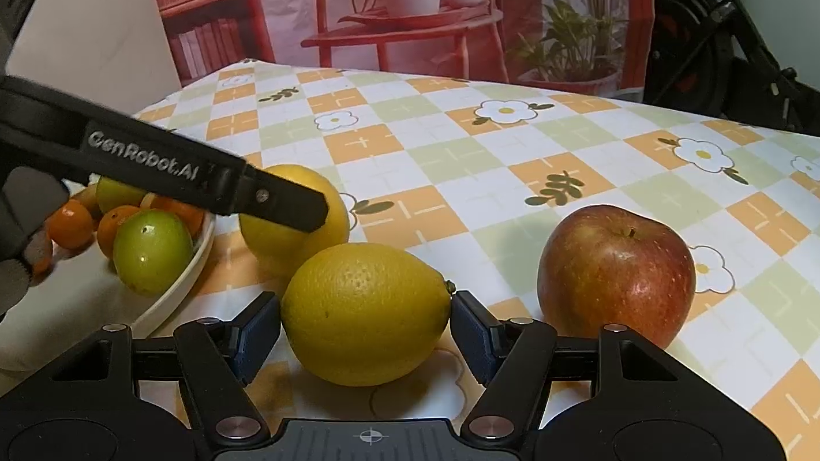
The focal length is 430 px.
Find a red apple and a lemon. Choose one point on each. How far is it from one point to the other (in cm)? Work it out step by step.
Red apple: pixel (611, 264), depth ≈ 12.7 cm
Lemon: pixel (364, 311), depth ≈ 11.9 cm
Difference across the image ≈ 8.3 cm
Depth difference = 12.7 − 11.9 = 0.8 cm
Straight-line distance = √(difference across the image² + depth difference²) = √(8.3² + 0.8²) = 8.3 cm
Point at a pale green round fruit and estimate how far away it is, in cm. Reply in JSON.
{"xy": [153, 246], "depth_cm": 20.1}
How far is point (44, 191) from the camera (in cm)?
12.6
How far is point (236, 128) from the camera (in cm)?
41.8
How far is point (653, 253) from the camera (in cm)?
12.4
